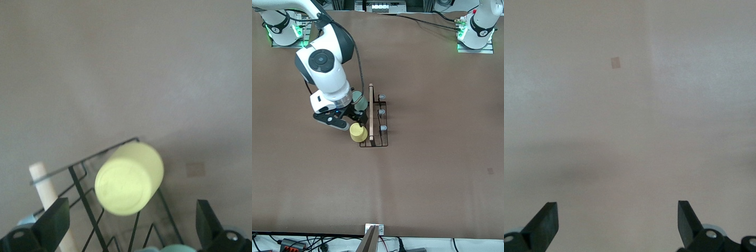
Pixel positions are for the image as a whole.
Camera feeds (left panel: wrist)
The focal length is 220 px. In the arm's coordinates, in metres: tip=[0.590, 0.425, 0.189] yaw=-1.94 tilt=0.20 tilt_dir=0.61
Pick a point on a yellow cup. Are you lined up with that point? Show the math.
Yellow cup: at (129, 178)
Spot straight below the gripper: (143, 189)
Offset right in the image: about -0.013 m
Offset up in the image: about 0.010 m
Image right, in the arm's axes = (cos(yaw), sin(yaw)) = (cos(-1.94), sin(-1.94)) = (-0.361, -0.933)
Image up, in the arm's axes = (-sin(yaw), cos(yaw)) = (0.933, -0.361)
Move = offset right * image right + offset up * image up = -0.013 * (-0.361, -0.933) + 0.010 * (0.933, -0.361) = (0.014, 0.009) m
Goal = tip + move = (0.590, 0.425) + (0.014, 0.009) = (0.604, 0.434) m
Length of the move = sqrt(0.014^2 + 0.009^2) = 0.017 m
Lined up (within 0.02 m)? 0.017 < 0.02, so yes
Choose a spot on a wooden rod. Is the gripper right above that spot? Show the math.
Wooden rod: at (47, 190)
Spot straight below the gripper: (143, 189)
Offset right in the image: about -0.082 m
Offset up in the image: about 0.002 m
Image right, in the arm's axes = (cos(yaw), sin(yaw)) = (cos(-1.94), sin(-1.94)) = (-0.361, -0.933)
Image up, in the arm's axes = (-sin(yaw), cos(yaw)) = (0.933, -0.361)
Move = offset right * image right + offset up * image up = -0.082 * (-0.361, -0.933) + 0.002 * (0.933, -0.361) = (0.031, 0.076) m
Goal = tip + move = (0.590, 0.425) + (0.031, 0.076) = (0.621, 0.501) m
Length of the move = sqrt(0.031^2 + 0.076^2) = 0.082 m
Lined up (within 0.02 m)? 0.082 >= 0.02, so no
